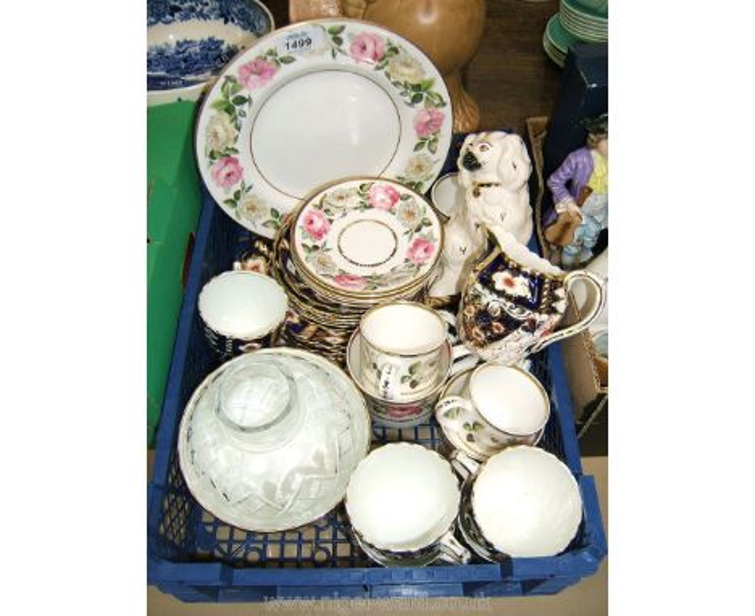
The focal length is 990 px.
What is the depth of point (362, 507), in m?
0.839
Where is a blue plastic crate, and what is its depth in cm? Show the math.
Position in the image: (325, 542)
Opposite edges: (157, 449), (592, 571)
Size in the image = √((592 - 157)² + (571 - 449)²) = 452 px
Physical size ≈ 40.9 cm
Distance from the camera = focal length · physical size / size in the image = 990 · 40.9 / 452 = 89.6 cm
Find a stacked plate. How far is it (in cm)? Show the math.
Position in the image: (352, 258)
Opposite edges: (281, 334), (415, 192)
Size in the image = √((415 - 281)² + (334 - 192)²) = 195 px
Physical size ≈ 19.4 cm
Distance from the camera = focal length · physical size / size in the image = 990 · 19.4 / 195 = 98.5 cm
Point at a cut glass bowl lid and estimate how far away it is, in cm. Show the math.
Position in the image: (273, 439)
Opposite edges: (192, 494), (352, 384)
Size in the image = √((352 - 192)² + (494 - 384)²) = 194 px
Physical size ≈ 16.4 cm
Distance from the camera = focal length · physical size / size in the image = 990 · 16.4 / 194 = 83.7 cm
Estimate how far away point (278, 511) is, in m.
0.836
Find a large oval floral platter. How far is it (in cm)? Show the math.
Position in the image: (318, 116)
Opposite edges: (199, 155), (441, 81)
Size in the image = √((441 - 199)² + (155 - 81)²) = 253 px
Physical size ≈ 26.4 cm
Distance from the camera = focal length · physical size / size in the image = 990 · 26.4 / 253 = 103.3 cm
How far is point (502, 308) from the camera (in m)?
0.872
